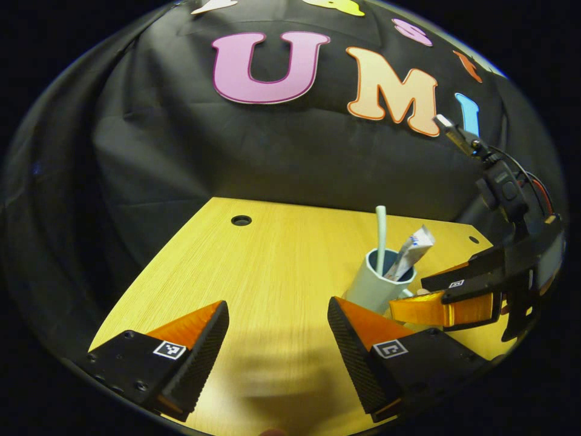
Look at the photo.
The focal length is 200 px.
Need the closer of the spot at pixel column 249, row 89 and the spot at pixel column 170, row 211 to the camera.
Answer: the spot at pixel column 249, row 89
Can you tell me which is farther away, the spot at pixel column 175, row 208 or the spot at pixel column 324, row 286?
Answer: the spot at pixel column 175, row 208
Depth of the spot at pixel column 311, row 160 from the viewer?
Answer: about 52.1 centimetres
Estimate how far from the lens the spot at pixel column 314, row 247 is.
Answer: about 42.4 centimetres
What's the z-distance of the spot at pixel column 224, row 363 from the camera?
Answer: about 16.8 centimetres
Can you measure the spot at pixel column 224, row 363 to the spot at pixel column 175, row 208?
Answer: about 55.7 centimetres
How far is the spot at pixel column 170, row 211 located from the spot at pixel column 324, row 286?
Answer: about 54.9 centimetres
